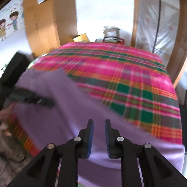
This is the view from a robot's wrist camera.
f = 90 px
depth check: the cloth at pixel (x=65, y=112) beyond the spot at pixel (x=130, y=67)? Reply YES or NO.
NO

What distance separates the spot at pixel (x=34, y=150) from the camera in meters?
About 0.141 metres

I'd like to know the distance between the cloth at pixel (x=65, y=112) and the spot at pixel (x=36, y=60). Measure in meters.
About 0.935 metres

